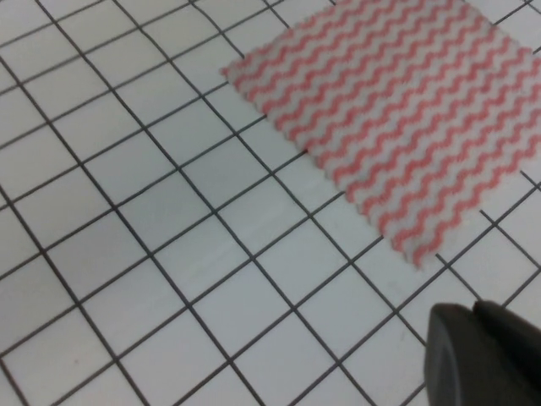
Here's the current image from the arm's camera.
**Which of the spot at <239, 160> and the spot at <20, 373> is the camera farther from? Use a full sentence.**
Between the spot at <239, 160> and the spot at <20, 373>, the greater distance from the camera belongs to the spot at <239, 160>.

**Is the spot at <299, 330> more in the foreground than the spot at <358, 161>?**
yes

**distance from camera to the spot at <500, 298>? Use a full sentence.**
In this image, the depth of the spot at <500, 298> is roughly 0.324 m.

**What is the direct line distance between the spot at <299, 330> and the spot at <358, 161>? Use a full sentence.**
The spot at <358, 161> lies at a distance from the spot at <299, 330> of about 0.126 m.

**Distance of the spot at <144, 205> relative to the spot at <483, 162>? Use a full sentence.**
Going straight from the spot at <483, 162> to the spot at <144, 205> covers 0.237 m.

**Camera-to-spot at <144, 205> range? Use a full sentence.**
The distance between the lens and the spot at <144, 205> is 0.333 m.

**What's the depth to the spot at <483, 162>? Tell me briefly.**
The spot at <483, 162> is at a depth of 0.365 m.

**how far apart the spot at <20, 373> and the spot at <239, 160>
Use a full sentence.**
The straight-line distance between the spot at <20, 373> and the spot at <239, 160> is 0.184 m.

